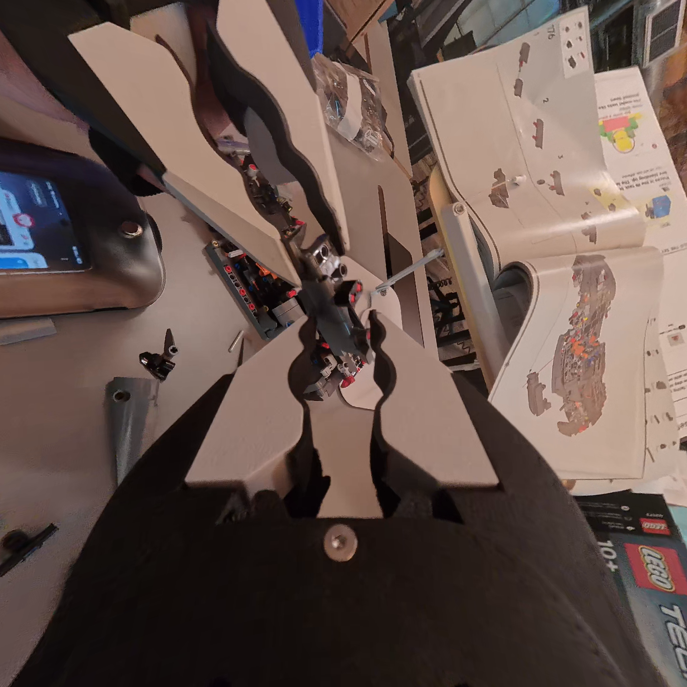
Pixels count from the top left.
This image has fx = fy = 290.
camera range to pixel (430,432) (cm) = 7.4
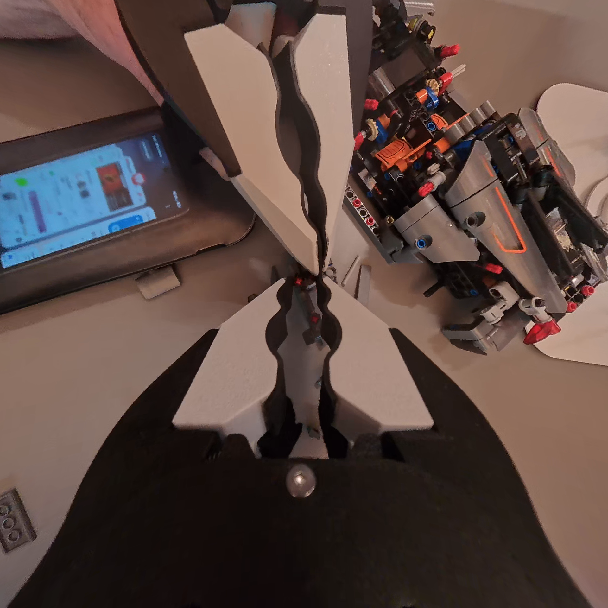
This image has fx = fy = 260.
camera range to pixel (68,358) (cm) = 16.2
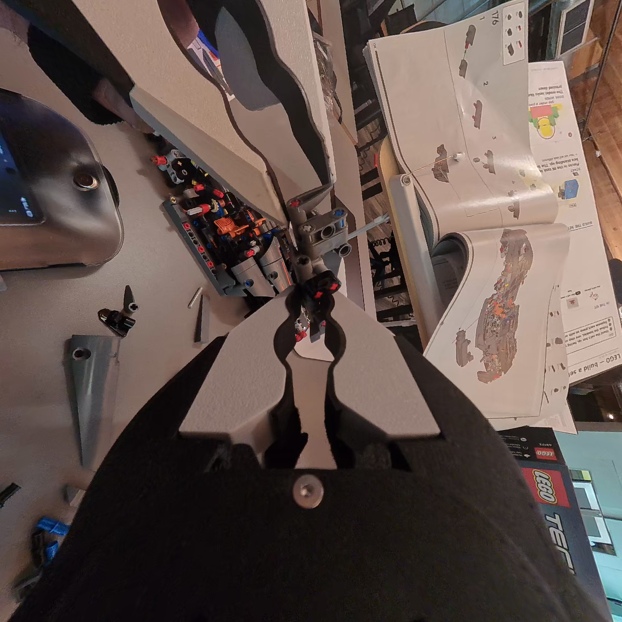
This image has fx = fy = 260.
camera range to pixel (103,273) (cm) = 19.4
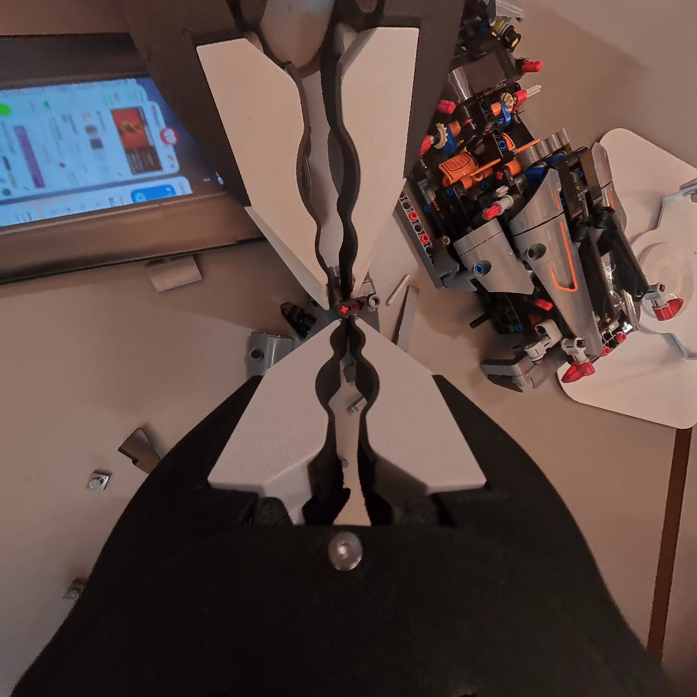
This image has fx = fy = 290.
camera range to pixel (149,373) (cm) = 15.8
